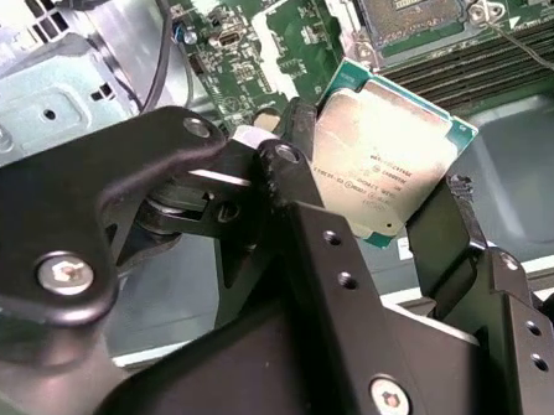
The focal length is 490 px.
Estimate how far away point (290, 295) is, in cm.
8.1
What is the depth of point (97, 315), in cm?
6.0
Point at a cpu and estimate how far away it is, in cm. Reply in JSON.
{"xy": [373, 170], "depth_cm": 14.8}
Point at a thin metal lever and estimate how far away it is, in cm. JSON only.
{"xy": [529, 50], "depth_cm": 30.3}
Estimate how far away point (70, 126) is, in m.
0.25
